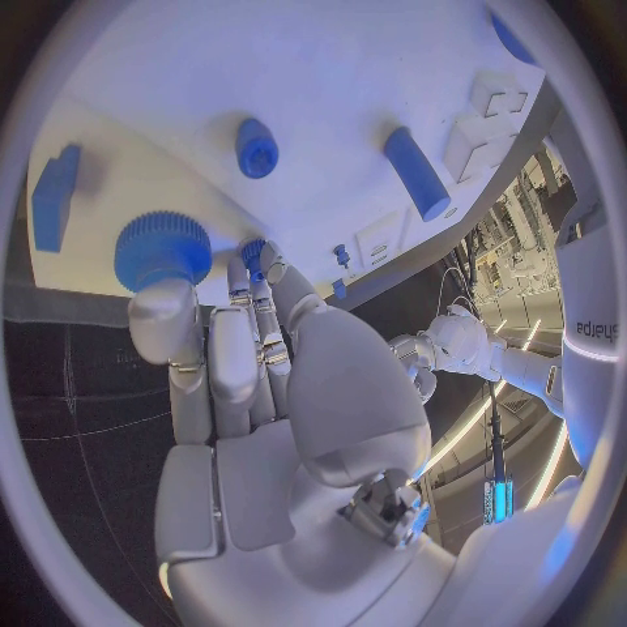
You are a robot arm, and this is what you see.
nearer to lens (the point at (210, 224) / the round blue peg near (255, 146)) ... The round blue peg near (255, 146).
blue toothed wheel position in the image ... (163, 250)
